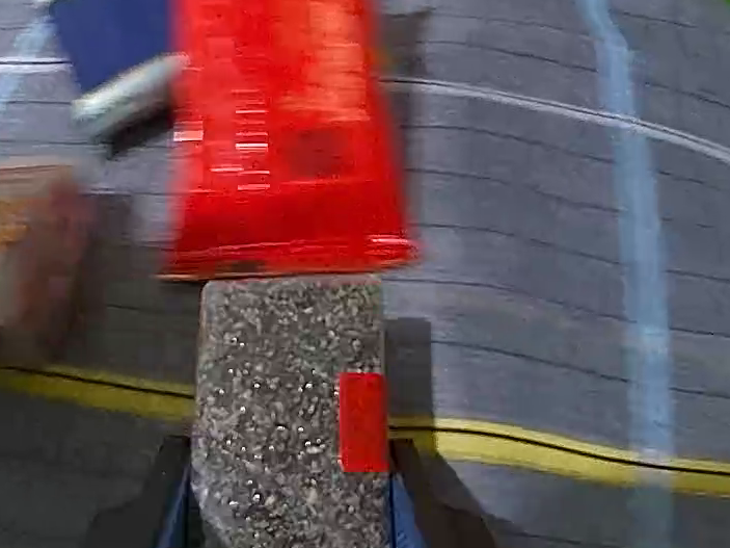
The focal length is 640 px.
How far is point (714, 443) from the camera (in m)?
0.127
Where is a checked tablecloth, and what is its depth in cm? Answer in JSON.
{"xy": [660, 293], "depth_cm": 14.8}
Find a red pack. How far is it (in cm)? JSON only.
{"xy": [287, 96], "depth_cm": 15.7}
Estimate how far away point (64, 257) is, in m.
0.146
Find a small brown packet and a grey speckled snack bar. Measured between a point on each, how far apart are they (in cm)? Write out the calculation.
Small brown packet: at (8, 251), depth ~ 13.6 cm
Grey speckled snack bar: at (292, 428), depth ~ 10.5 cm
Offset in the image plane ~ 7.2 cm
Depth offset = 13.6 - 10.5 = 3.1 cm
Straight-line distance = sqrt(offset in the image plane**2 + depth offset**2) = sqrt(7.2**2 + 3.1**2) = 7.8 cm
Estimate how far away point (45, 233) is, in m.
0.138
